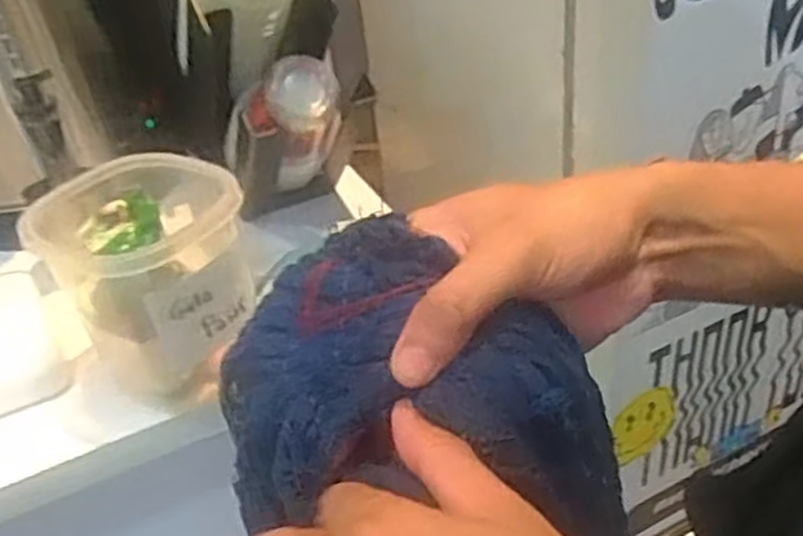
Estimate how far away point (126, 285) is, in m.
0.597
